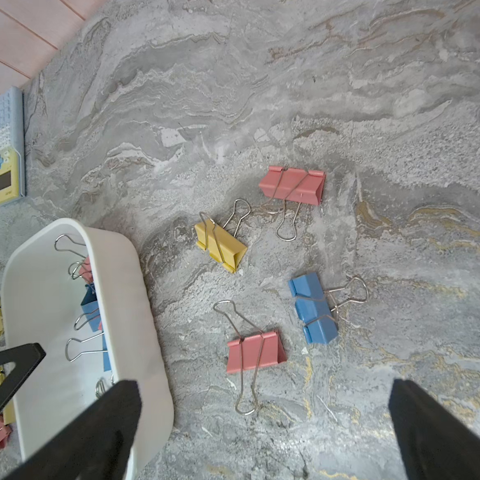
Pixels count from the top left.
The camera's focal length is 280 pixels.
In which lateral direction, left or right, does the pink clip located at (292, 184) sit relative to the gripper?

Right

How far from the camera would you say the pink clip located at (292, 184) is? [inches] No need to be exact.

Roughly 9 inches

